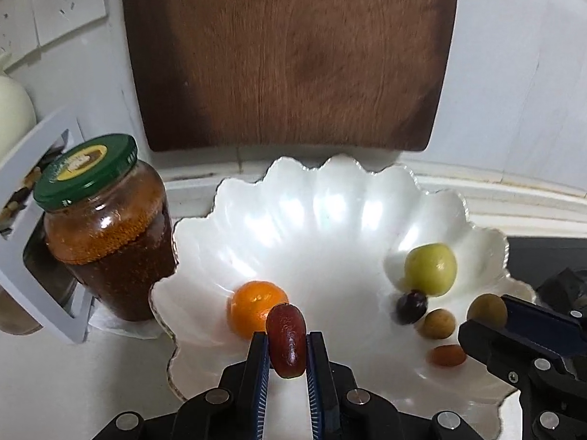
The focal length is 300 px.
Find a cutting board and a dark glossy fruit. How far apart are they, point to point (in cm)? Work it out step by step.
Cutting board: pixel (256, 40), depth ≈ 17.9 cm
Dark glossy fruit: pixel (286, 327), depth ≈ 11.7 cm
Gap across the image ≈ 19.7 cm
Depth gap = 17.9 - 11.7 = 6.2 cm
Total distance = sqrt(gap across the image^2 + depth gap^2) = sqrt(19.7^2 + 6.2^2) = 20.7 cm
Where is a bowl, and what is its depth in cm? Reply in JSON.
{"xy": [331, 234], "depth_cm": 29.3}
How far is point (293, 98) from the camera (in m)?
0.22
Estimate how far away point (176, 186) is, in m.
0.31
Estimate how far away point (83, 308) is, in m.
0.23
